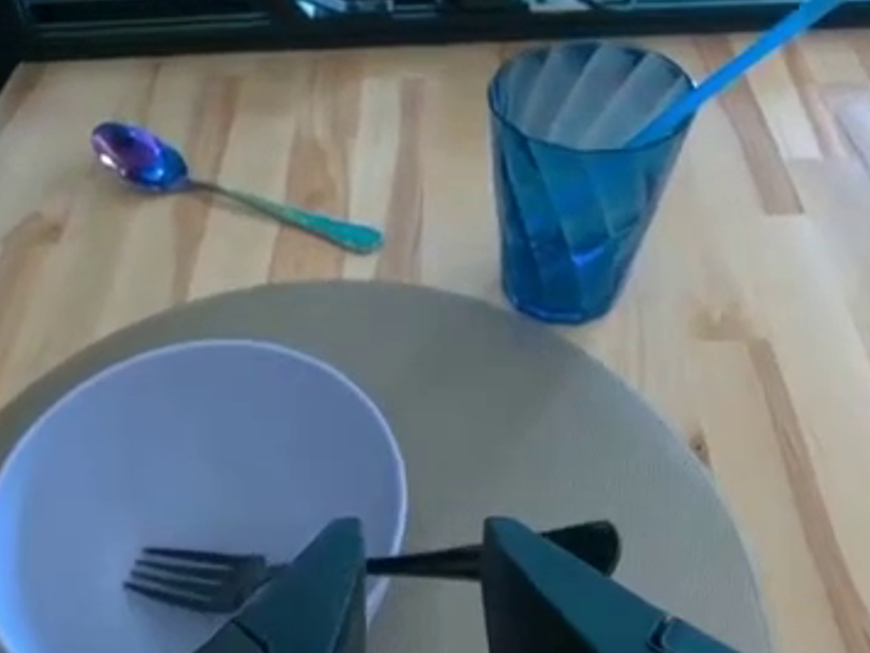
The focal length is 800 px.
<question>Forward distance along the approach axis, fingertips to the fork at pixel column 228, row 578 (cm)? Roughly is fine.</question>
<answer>17 centimetres.</answer>
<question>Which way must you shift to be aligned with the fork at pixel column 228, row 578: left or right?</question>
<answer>Left.</answer>
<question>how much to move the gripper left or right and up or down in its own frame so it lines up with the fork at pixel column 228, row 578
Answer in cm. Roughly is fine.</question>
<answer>Left: 6 centimetres / down: 11 centimetres.</answer>
